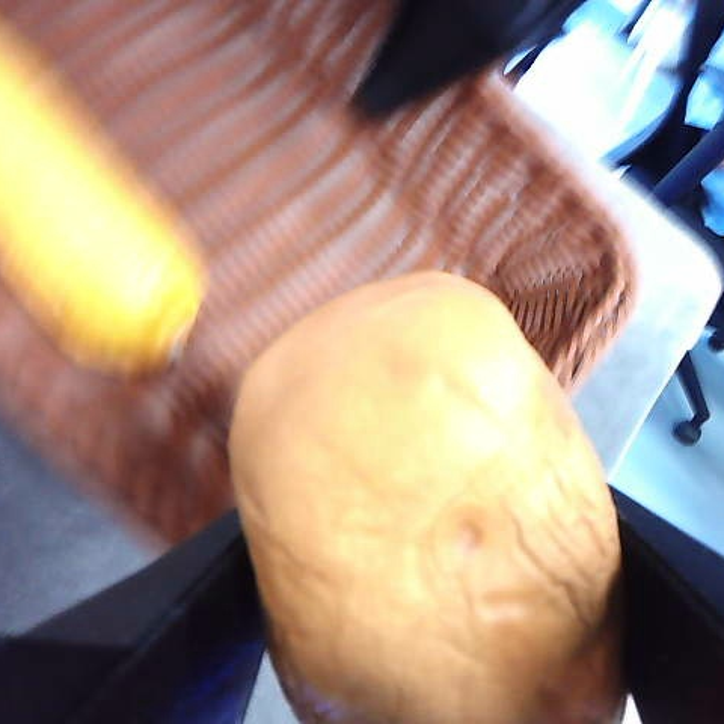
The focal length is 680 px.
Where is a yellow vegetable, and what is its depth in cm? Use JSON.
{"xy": [50, 211], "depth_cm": 21.4}
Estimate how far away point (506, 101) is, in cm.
30.4
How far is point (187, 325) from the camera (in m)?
0.238
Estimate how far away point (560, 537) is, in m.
0.114
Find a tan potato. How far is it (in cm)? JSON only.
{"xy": [427, 515], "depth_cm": 10.8}
